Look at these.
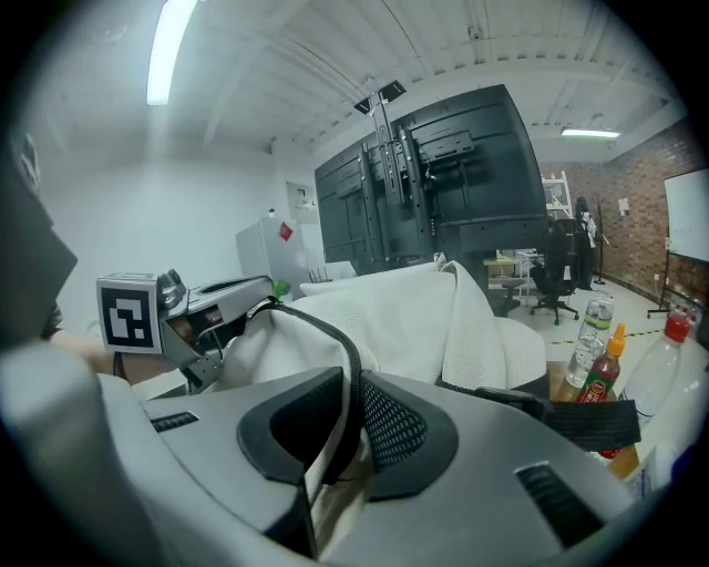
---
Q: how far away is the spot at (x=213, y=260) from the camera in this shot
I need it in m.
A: 1.52
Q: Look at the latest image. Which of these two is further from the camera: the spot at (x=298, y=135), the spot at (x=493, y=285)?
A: spot at (x=493, y=285)
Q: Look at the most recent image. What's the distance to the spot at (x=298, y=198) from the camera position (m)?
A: 2.16
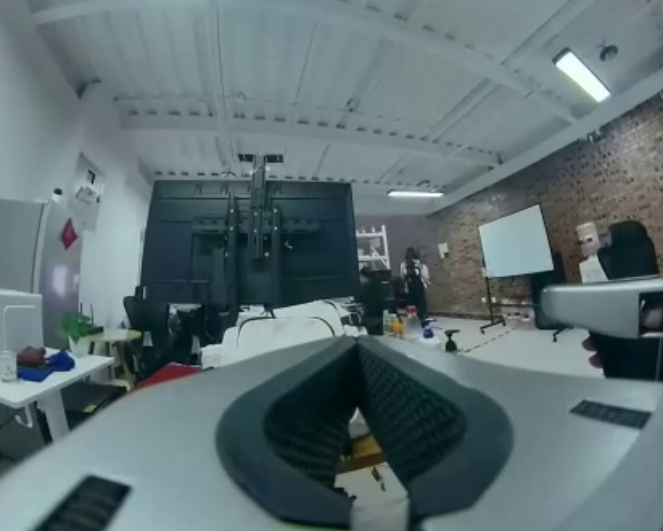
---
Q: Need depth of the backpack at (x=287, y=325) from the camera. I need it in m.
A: 0.65
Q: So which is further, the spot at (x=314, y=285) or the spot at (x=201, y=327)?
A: spot at (x=201, y=327)
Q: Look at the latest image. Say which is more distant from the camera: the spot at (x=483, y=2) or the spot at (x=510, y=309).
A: spot at (x=510, y=309)
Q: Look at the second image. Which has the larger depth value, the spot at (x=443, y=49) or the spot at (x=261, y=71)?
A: spot at (x=261, y=71)
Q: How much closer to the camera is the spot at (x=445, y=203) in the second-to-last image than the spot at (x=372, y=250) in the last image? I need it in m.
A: 4.25
